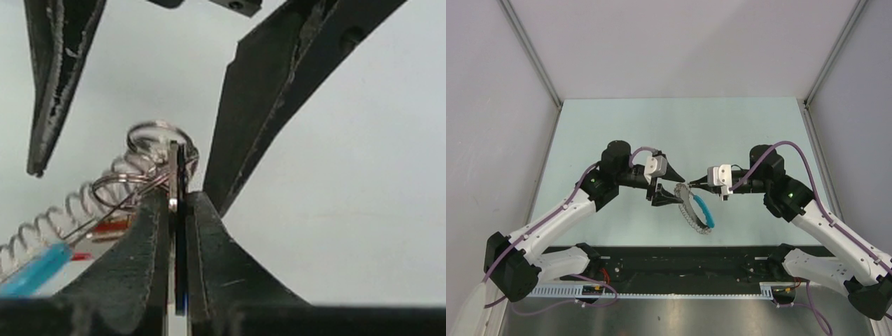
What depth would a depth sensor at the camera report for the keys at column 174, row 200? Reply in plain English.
About 0.132 m from the camera.
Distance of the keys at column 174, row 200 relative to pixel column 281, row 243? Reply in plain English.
Around 0.406 m, point to point.
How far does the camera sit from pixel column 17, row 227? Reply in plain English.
Maybe 0.408 m.
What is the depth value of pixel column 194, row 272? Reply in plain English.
It's roughly 0.092 m from the lens.
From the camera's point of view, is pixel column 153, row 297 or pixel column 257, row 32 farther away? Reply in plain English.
Pixel column 257, row 32 is deeper.
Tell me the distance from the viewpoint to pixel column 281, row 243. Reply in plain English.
0.527 m or so.
